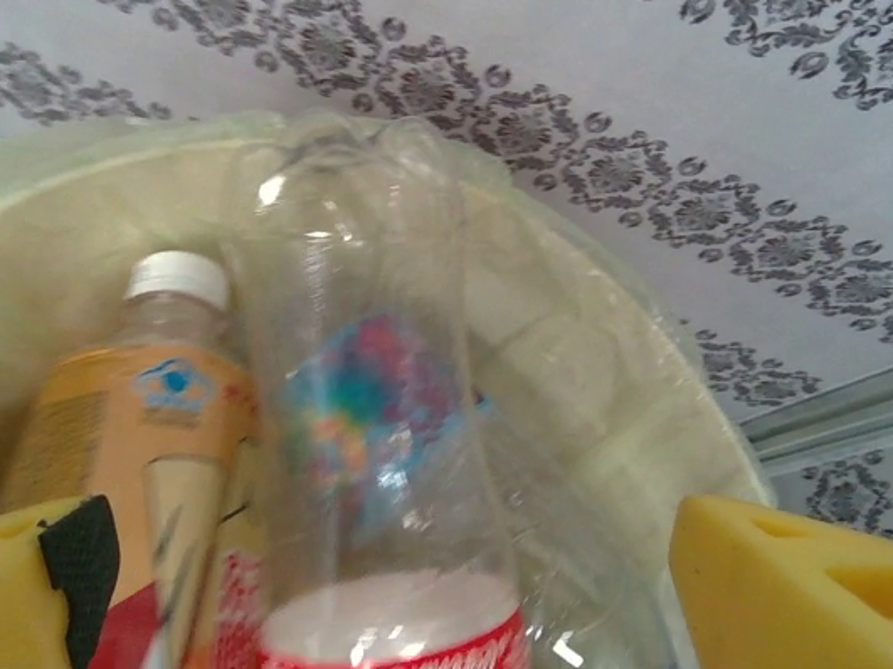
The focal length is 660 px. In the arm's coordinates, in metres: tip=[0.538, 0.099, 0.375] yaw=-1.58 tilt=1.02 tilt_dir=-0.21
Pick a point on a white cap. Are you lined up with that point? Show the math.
White cap: pixel (179, 278)
Spot straight below the gripper: (303, 580)
Gap right in the picture ≈ -0.039 m
Gap up in the picture ≈ 0.089 m
Picture right, in the arm's axes = (cos(yaw), sin(yaw)) = (cos(-1.58), sin(-1.58)) = (-0.009, -1.000)
Picture up, in the arm's axes = (-sin(yaw), cos(yaw)) = (1.000, -0.009)
Move = gap right × picture right + gap up × picture up = -0.039 × (-0.009, -1.000) + 0.089 × (1.000, -0.009) = (0.089, 0.038) m
New position = tip + move = (0.538, 0.099) + (0.089, 0.038) = (0.627, 0.137) m
Distance to move = √(0.089² + 0.038²) = 0.097 m
Lined up (within 0.02 m)? 0.097 ≥ 0.02, so no
